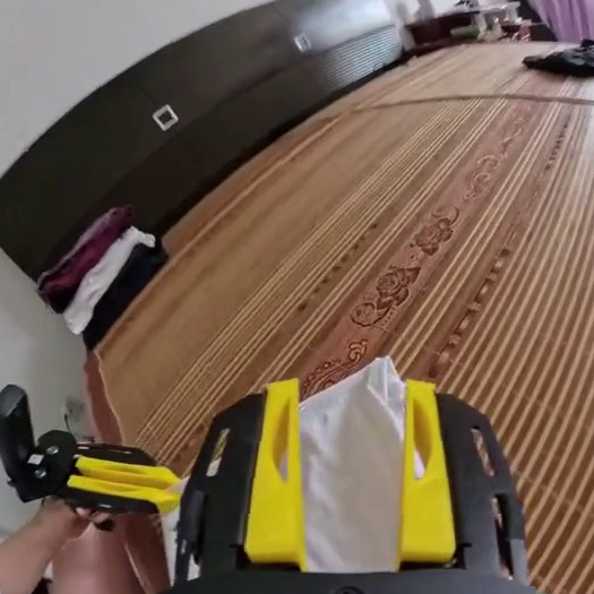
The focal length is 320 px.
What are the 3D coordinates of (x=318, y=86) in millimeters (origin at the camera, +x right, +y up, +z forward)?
(80, 1198, 1626)

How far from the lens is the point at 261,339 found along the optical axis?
478 millimetres

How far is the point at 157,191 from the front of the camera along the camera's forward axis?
136.4cm

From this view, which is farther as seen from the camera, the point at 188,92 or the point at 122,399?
the point at 188,92

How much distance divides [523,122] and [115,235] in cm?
110.8

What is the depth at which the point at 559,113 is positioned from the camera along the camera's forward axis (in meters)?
0.502

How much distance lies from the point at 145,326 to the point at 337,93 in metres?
1.682

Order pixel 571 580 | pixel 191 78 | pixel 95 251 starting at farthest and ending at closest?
pixel 191 78 → pixel 95 251 → pixel 571 580

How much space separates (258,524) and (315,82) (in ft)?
6.588

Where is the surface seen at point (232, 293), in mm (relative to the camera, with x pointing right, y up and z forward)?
(-125, 8, 618)

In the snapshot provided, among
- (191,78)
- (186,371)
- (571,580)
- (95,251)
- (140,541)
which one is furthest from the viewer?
(191,78)

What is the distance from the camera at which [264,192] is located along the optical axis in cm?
91.2

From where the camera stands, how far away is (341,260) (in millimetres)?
510

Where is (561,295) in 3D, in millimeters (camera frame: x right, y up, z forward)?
(284, 12, 270)

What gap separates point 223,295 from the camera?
2.071 ft

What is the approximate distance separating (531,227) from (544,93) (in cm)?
61.8

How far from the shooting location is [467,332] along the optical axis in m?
0.307

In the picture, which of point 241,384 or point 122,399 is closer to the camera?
point 241,384

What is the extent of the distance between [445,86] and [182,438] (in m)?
1.255

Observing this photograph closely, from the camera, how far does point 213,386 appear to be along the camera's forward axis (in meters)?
0.467

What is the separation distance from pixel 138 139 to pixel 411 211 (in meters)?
1.294

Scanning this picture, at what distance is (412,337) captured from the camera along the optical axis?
342 mm

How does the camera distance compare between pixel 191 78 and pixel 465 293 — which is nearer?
pixel 465 293
